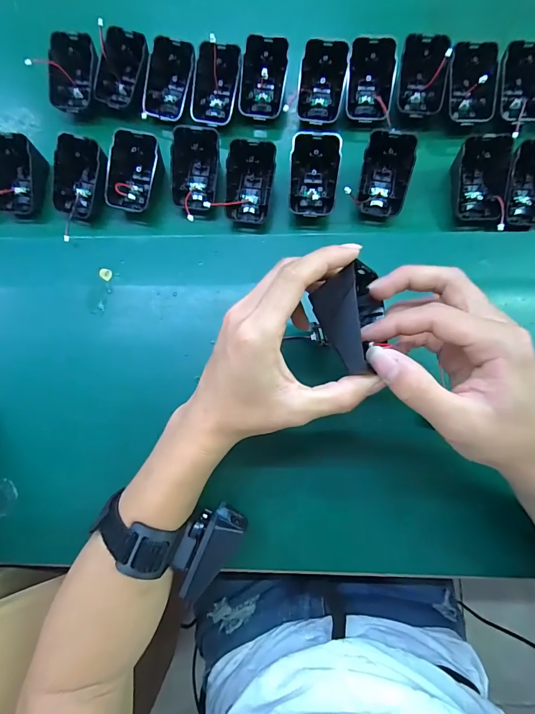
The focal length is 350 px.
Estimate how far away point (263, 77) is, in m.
0.348
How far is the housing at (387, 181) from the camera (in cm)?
33.5
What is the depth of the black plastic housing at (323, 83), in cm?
35.4
